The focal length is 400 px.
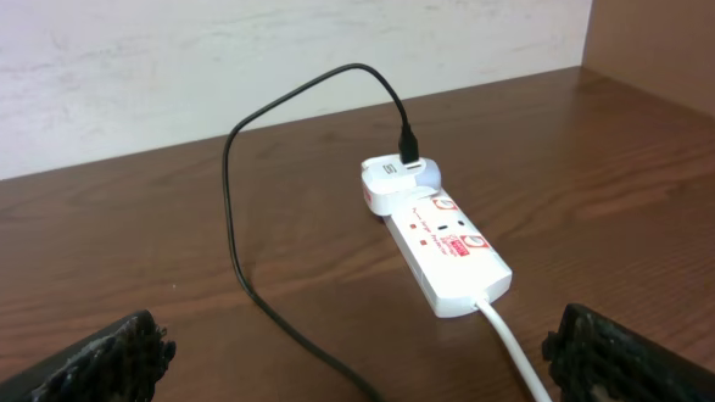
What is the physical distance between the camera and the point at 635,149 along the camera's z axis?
45.2cm

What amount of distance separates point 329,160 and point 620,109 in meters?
0.40

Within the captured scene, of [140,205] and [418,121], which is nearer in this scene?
[140,205]

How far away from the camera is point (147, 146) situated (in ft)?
1.87

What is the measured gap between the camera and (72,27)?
472mm

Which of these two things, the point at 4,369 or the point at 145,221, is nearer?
the point at 4,369

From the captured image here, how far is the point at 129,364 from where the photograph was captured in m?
0.08

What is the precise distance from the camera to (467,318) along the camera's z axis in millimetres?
282

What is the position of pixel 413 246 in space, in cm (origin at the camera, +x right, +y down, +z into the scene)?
(4.5, 3.6, 31.6)

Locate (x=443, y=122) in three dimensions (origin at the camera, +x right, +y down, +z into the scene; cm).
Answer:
(12.1, -11.0, 55.8)

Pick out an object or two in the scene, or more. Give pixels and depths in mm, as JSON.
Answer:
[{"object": "thin black charger", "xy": [228, 204], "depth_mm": 417}, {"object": "narrow white power strip", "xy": [452, 239], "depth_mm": 311}]

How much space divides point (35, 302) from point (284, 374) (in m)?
0.26

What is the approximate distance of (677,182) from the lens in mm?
393

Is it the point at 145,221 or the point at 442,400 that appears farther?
the point at 145,221

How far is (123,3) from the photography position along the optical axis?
474 mm

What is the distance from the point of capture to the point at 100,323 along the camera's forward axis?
1.033 ft

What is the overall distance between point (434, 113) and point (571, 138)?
186mm

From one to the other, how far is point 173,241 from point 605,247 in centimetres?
39.6
